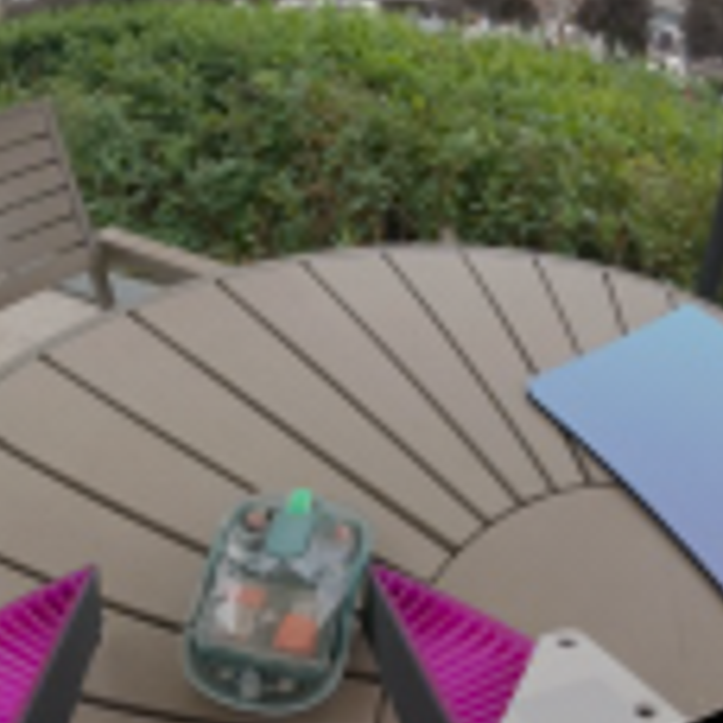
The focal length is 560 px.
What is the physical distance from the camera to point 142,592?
0.642 ft

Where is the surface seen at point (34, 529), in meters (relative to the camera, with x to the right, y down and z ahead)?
(-0.143, 0.077, 0.210)

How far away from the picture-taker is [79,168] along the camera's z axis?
194.1 centimetres

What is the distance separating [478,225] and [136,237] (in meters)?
1.090

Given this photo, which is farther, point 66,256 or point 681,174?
point 681,174

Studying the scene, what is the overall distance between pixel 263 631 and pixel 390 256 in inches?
14.37

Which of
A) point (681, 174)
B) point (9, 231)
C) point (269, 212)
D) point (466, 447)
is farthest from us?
point (269, 212)

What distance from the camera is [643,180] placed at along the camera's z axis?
131.8cm

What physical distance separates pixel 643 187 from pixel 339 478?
4.689 ft

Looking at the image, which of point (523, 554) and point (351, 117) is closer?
point (523, 554)

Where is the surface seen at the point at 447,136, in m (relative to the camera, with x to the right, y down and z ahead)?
(0.295, -0.695, 1.633)

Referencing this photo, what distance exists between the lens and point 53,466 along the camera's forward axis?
9.51 inches

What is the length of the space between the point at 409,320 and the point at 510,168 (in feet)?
4.209

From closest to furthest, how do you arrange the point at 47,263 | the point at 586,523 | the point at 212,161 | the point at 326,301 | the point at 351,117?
the point at 586,523, the point at 326,301, the point at 47,263, the point at 351,117, the point at 212,161

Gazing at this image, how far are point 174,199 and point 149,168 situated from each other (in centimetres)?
17.2

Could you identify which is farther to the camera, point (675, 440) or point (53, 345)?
point (53, 345)

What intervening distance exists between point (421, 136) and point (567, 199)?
0.544m

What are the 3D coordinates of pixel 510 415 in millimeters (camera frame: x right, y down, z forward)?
(86, 30, 309)

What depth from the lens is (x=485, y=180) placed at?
1556mm

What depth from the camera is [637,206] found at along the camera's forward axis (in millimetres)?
1336

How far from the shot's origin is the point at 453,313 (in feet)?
1.300

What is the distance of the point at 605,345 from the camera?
0.380 m

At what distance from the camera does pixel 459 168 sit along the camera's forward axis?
5.190 feet
